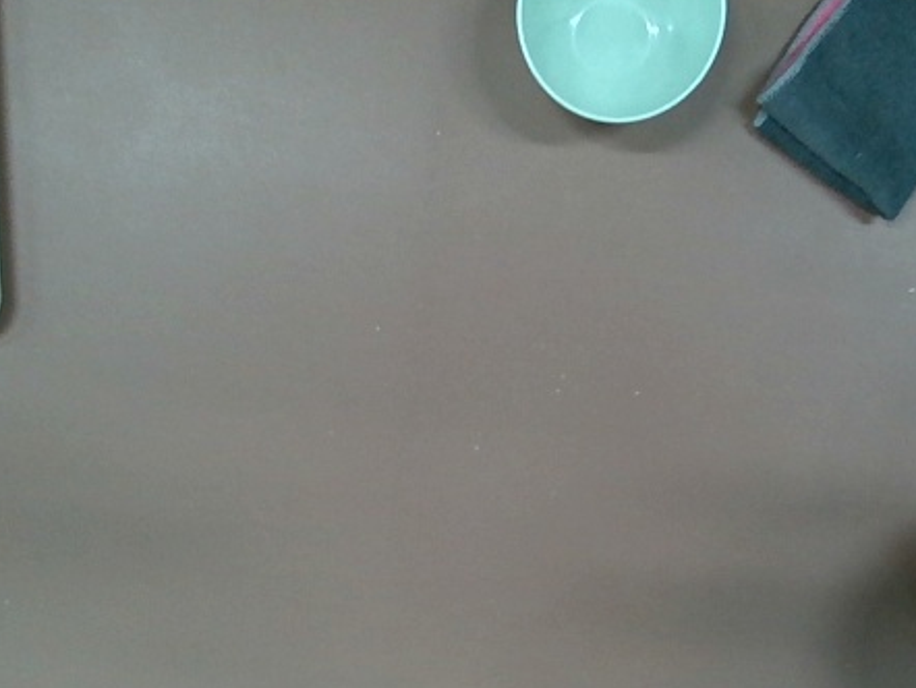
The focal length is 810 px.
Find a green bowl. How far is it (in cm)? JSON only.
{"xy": [618, 13], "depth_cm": 49.0}
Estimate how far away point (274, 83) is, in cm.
51.5
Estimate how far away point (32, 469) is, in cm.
57.4
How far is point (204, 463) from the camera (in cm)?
56.9
